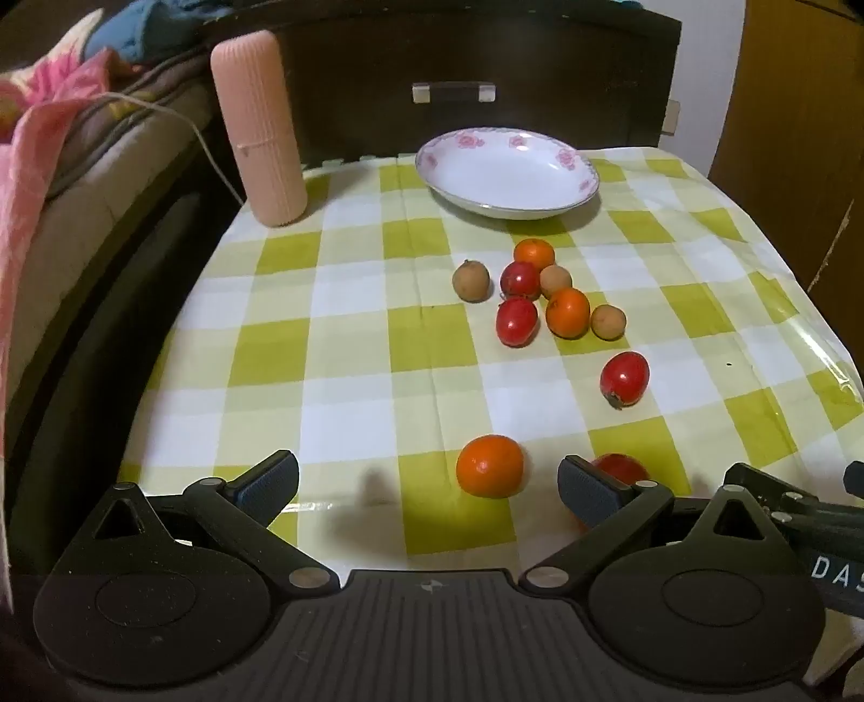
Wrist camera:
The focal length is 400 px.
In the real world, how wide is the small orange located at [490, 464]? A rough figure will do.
34 millimeters
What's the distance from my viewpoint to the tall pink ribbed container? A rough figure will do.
228 millimeters
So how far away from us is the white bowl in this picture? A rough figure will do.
402 millimeters
